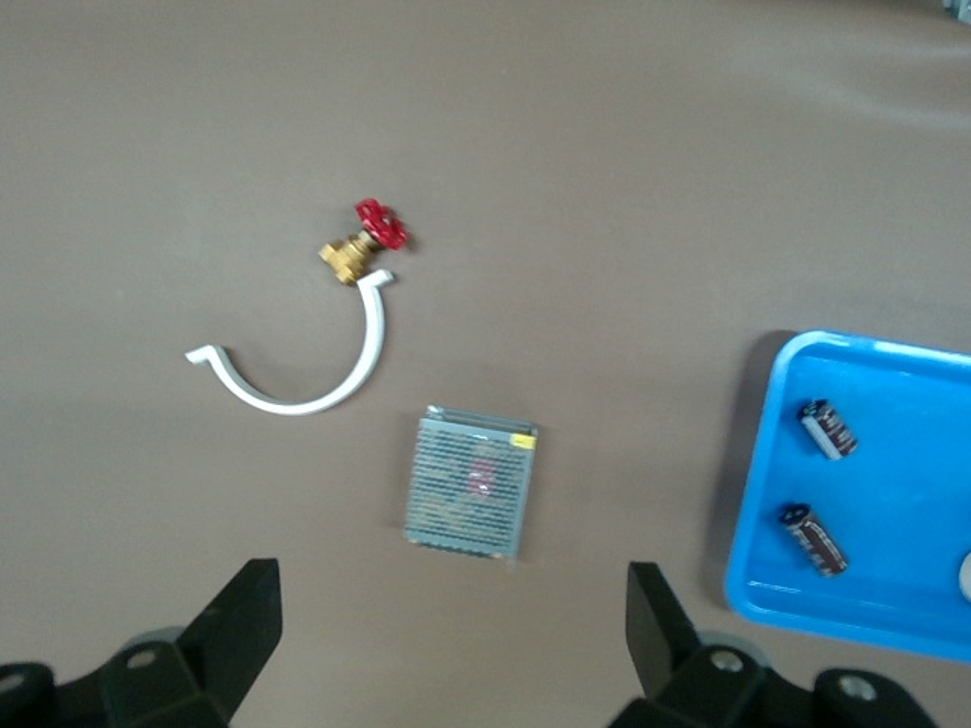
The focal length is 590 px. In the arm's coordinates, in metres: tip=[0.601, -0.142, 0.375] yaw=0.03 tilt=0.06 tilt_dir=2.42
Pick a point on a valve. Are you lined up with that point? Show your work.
Valve: pixel (383, 231)
Spot straight below the gripper: (496, 417)
Offset right in the image: about -0.090 m
Offset up in the image: about 0.164 m
Image right, in the arm's axes = (cos(yaw), sin(yaw)) = (cos(0.03), sin(0.03)) = (1.000, 0.030)
Image up, in the arm's axes = (-sin(yaw), cos(yaw)) = (-0.030, 1.000)
Move = offset right * image right + offset up * image up = -0.090 * (1.000, 0.030) + 0.164 * (-0.030, 1.000) = (-0.095, 0.161) m
New position = tip + move = (0.601, -0.142) + (-0.095, 0.161) = (0.506, 0.019) m
Distance to move = sqrt((-0.095)^2 + 0.161^2) = 0.187 m
Lined up (within 0.02 m)? 0.187 >= 0.02, so no
